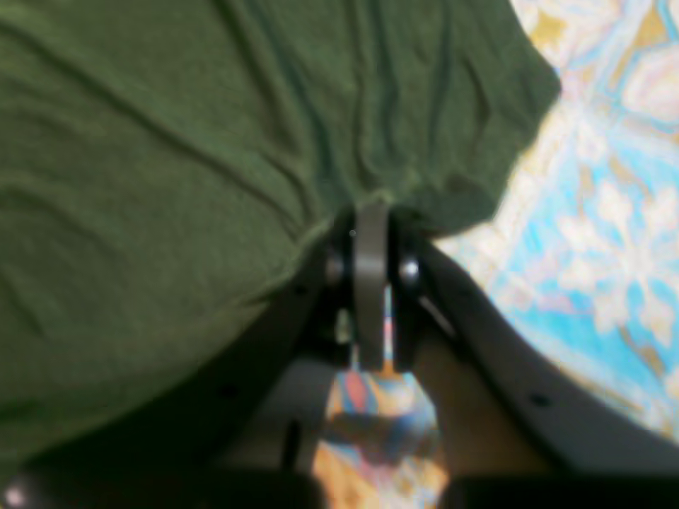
Is the point at (402, 288) nearer the camera than the point at (48, 390) is? Answer yes or no.
yes

What's the z-distance of the point at (193, 73) from the camera? Report lengths in meters.
0.210

Which is farther away in this picture, the point at (597, 55) or the point at (226, 373)?
point at (597, 55)

What depth does the camera see the point at (277, 276) at? Report lengths in meters.
0.185

Between the point at (402, 288) and the point at (5, 399), what's the distance? Report lengths in meters.
0.238

